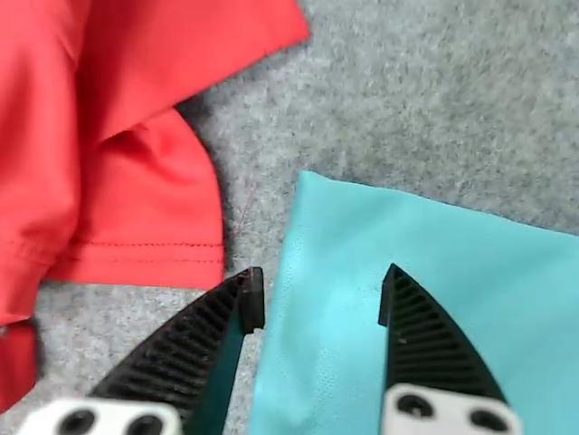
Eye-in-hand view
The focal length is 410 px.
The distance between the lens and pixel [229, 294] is 12 centimetres.
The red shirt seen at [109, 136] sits 13 centimetres from the camera.
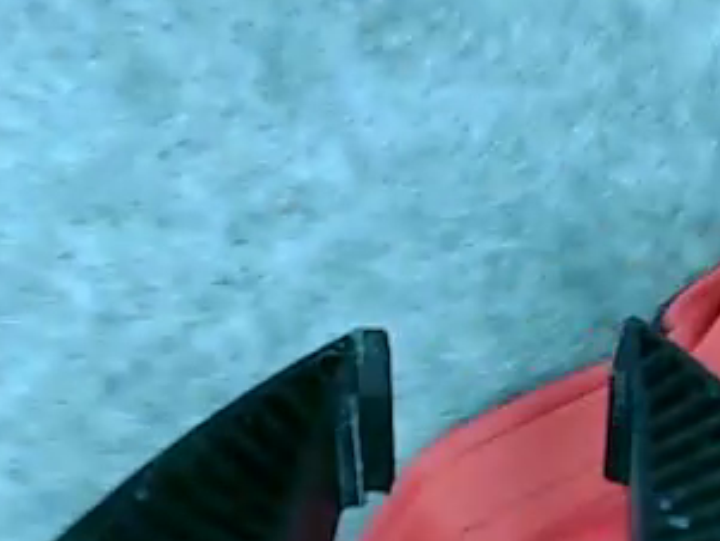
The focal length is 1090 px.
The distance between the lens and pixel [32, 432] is 18 centimetres.
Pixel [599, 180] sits 17 centimetres from the camera.
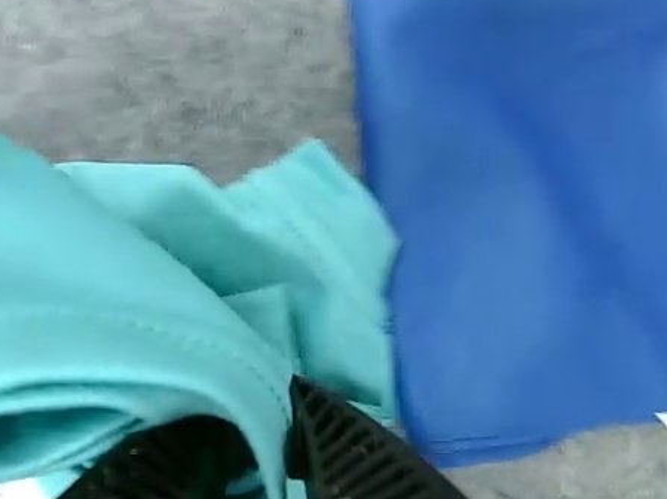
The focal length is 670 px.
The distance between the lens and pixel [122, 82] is 22 centimetres.
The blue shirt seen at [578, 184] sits 25 centimetres from the camera.
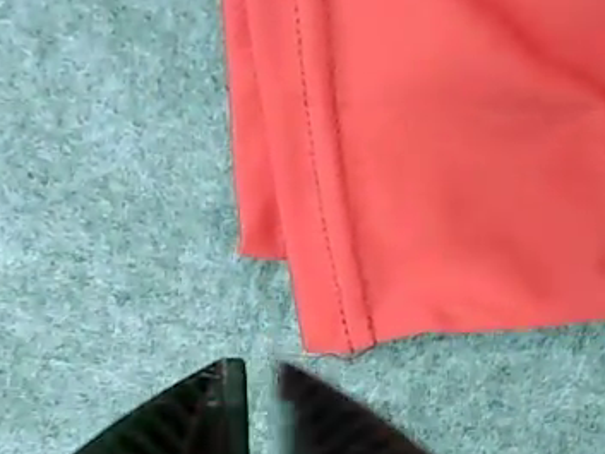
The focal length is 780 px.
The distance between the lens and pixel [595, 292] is 20 centimetres.
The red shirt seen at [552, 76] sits 19 centimetres from the camera.
